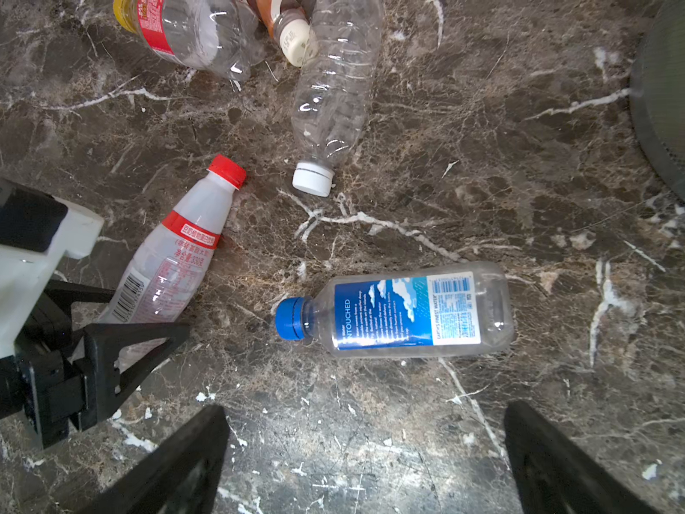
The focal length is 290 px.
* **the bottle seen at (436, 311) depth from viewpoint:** 0.176 m
